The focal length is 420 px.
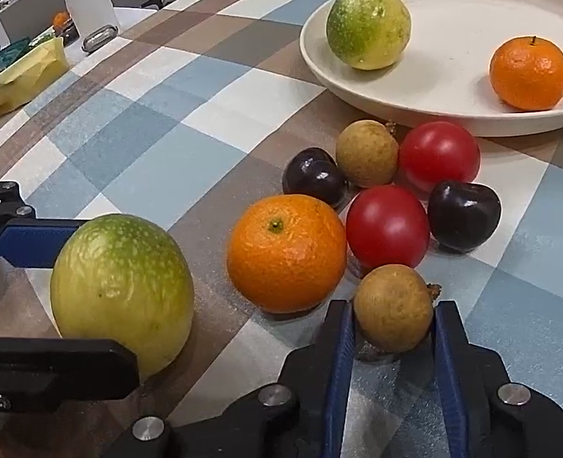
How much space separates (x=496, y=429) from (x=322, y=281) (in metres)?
0.08

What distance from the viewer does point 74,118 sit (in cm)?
32.2

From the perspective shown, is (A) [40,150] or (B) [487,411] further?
(A) [40,150]

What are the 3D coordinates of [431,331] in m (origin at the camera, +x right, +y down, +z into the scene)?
(0.044, 0.031, 0.118)

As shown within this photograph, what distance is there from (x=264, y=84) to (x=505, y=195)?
17.0 cm

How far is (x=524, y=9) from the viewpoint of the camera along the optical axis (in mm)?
245

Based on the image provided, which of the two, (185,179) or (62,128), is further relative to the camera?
(62,128)

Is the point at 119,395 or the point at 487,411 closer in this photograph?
the point at 487,411

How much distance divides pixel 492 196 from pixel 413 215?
0.03 m

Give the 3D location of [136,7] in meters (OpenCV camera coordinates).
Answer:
(-0.711, -0.955, 1.628)

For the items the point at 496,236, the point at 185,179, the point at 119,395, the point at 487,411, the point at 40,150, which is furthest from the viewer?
the point at 40,150

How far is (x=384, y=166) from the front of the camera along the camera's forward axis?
16.6cm

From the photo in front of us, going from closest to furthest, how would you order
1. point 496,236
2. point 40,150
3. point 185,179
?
point 496,236 < point 185,179 < point 40,150

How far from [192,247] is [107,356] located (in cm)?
8.7

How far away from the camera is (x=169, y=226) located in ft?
0.67

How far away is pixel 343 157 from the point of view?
17.3cm

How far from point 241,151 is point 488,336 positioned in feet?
0.51

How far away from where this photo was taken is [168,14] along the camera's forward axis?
42.6 cm

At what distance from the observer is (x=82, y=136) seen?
295mm

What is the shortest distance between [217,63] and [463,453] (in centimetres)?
30.5

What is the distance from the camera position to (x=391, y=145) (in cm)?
16.6

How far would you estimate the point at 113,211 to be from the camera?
0.23 meters

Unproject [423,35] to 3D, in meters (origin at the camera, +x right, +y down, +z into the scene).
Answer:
(0.091, -0.133, 0.253)
